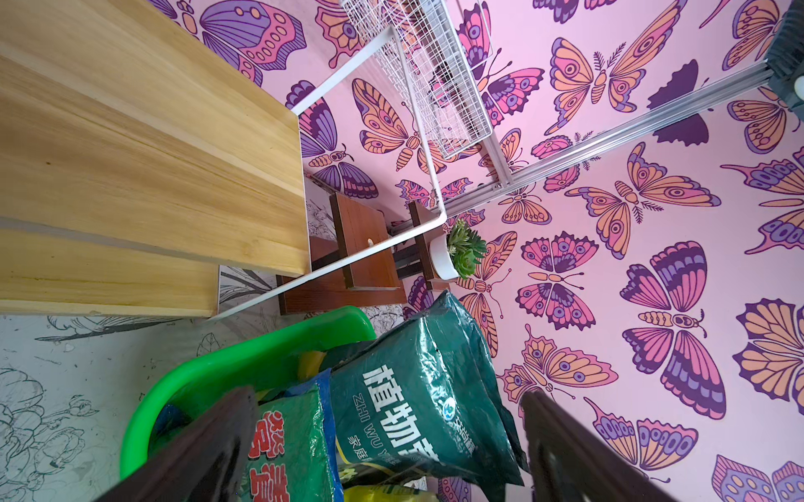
(1) What horizontal-and-vertical displacement aligns the gripper with the bag at pixel (x=422, y=417)?
Solution: 0.030 m to the right, 0.153 m down
(2) How far forward, along the gripper's axis, is the bag at pixel (x=422, y=417) from the tips of the jaws?
Solution: about 0.098 m
